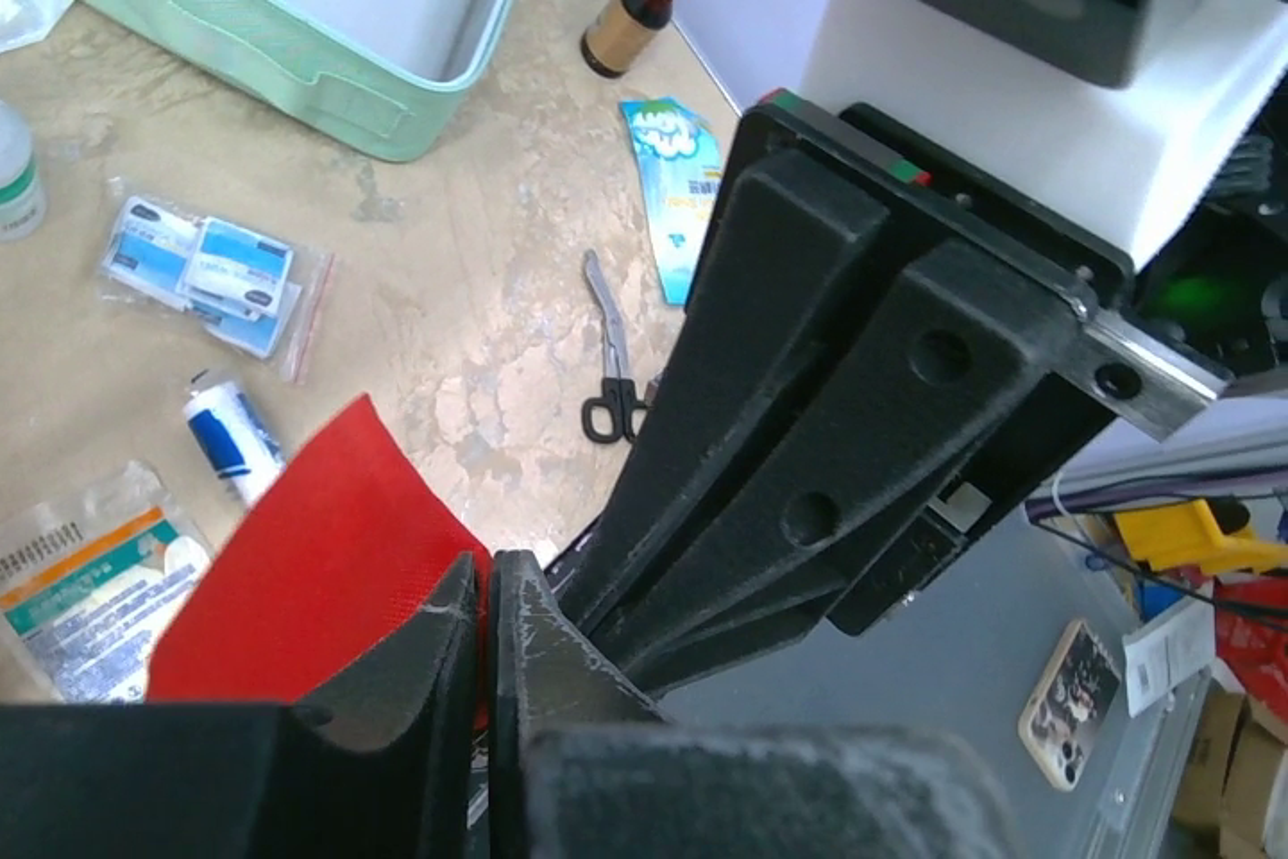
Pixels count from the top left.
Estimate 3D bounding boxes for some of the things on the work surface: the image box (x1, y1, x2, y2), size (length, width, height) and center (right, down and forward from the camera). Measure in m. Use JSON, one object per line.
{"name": "plastic packet", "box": [98, 193, 333, 383], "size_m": [0.114, 0.079, 0.017], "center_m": [-0.235, -0.084, 0.401]}

